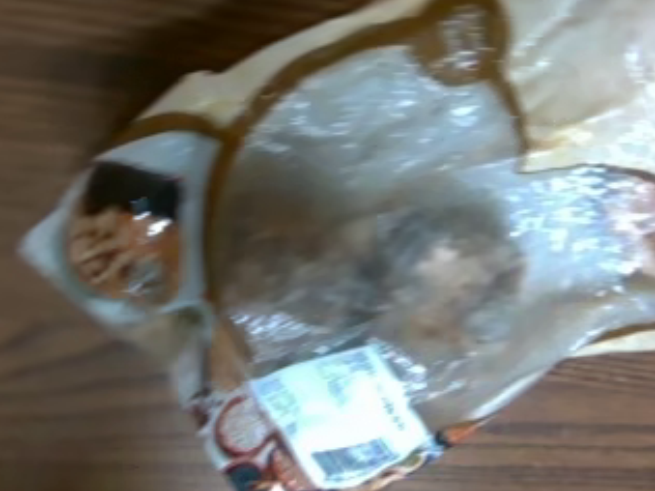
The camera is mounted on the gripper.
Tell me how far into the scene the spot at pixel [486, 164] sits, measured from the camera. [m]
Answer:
Around 0.170 m.
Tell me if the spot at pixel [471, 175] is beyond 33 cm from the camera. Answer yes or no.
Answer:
No.
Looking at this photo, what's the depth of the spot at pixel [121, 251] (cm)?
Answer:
Around 16.6 cm.
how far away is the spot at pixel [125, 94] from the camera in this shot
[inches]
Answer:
Around 6.9 in.
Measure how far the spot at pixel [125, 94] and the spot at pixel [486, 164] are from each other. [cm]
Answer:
Around 9.4 cm.
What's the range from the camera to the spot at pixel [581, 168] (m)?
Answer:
Around 0.170 m.
